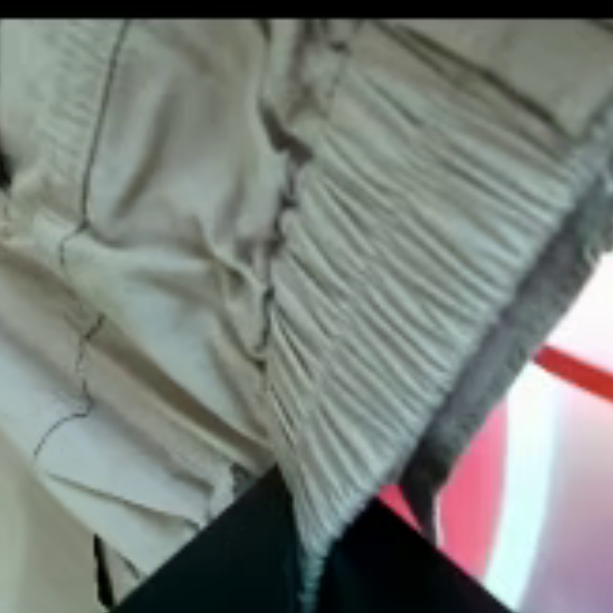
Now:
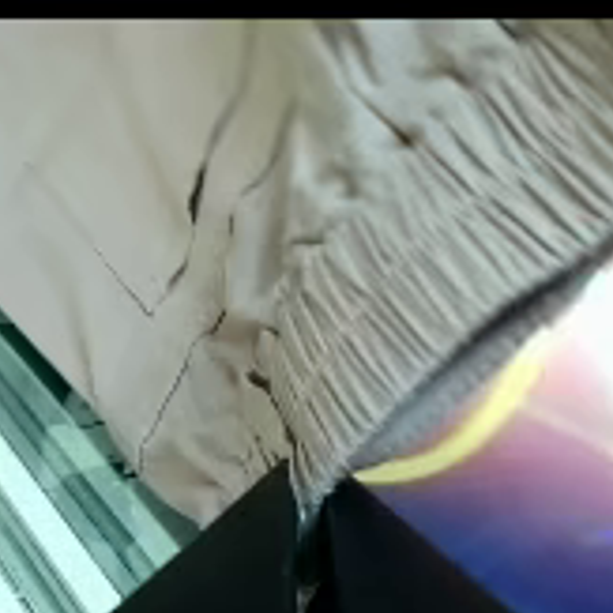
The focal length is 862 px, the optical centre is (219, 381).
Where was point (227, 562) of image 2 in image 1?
on the gripper
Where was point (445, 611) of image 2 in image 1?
on the gripper
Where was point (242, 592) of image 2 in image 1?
on the gripper
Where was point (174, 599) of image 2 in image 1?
on the gripper
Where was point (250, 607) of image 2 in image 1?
on the gripper
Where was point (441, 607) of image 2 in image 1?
on the gripper
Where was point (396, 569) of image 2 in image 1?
on the gripper
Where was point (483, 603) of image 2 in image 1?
on the gripper
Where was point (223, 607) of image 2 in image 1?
on the gripper
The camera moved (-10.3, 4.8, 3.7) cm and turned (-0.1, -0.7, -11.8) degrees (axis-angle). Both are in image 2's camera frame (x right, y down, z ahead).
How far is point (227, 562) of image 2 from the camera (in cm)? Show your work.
Match in image 1: it moves with the camera, so can't triangulate
Depth by eye ≈ 11.8 cm
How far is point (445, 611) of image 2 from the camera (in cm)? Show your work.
Match in image 1: it moves with the camera, so can't triangulate
Depth by eye ≈ 10.6 cm
